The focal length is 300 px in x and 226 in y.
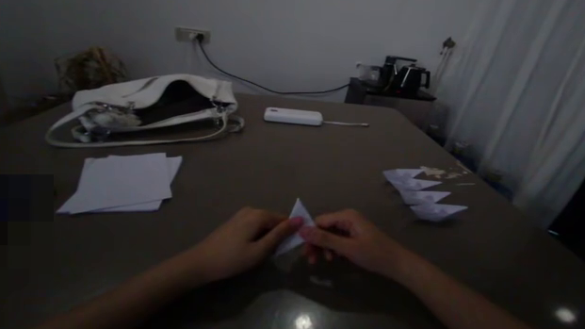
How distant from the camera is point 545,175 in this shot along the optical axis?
0.93m

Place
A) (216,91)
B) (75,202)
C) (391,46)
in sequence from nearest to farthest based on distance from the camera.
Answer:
(75,202) → (216,91) → (391,46)

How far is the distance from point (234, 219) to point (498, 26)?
1579mm

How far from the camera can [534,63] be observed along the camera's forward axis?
3.281 feet

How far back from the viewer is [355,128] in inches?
30.71

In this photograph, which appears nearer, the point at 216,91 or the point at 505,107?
the point at 216,91

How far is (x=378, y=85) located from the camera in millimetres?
1437

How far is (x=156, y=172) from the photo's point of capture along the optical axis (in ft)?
1.62

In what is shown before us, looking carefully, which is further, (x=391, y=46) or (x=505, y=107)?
(x=391, y=46)

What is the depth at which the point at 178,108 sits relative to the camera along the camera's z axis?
663 mm

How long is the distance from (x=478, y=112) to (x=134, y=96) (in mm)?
1411

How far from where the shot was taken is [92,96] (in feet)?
2.15

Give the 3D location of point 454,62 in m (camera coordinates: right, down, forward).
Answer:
(0.881, -0.724, 1.427)

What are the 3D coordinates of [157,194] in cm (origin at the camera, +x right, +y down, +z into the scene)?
(-17.6, 4.8, 44.7)

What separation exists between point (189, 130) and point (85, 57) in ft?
3.32

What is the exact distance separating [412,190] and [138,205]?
0.40 m

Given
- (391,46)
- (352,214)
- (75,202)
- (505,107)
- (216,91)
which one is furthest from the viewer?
(391,46)

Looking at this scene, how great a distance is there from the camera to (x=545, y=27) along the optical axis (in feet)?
3.03

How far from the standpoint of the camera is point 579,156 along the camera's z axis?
33.79 inches

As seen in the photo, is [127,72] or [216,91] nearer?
[216,91]

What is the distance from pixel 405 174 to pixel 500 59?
112.9 cm

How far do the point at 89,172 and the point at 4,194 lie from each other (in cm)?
9.2

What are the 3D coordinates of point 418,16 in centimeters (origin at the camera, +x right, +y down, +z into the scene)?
(63.8, -99.0, 129.3)
